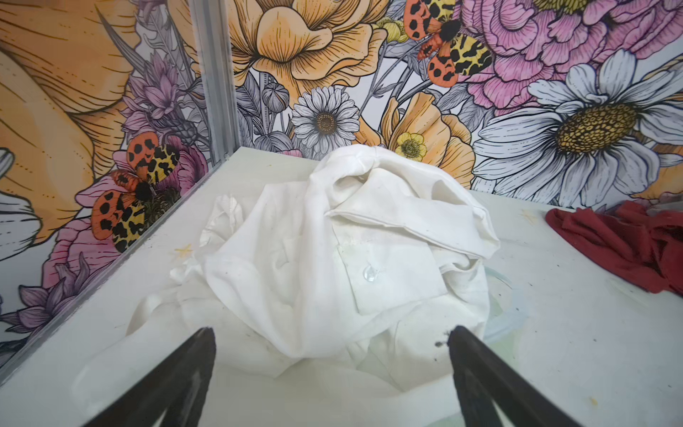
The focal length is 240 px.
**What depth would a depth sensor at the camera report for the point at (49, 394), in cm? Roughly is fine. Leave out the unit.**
16

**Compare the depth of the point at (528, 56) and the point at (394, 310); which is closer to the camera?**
point at (394, 310)

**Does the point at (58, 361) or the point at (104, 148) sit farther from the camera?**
point at (104, 148)

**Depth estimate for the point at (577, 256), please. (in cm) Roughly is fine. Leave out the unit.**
34

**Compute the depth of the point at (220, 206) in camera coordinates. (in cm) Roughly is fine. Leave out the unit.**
30

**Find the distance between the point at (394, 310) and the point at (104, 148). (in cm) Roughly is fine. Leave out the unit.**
33

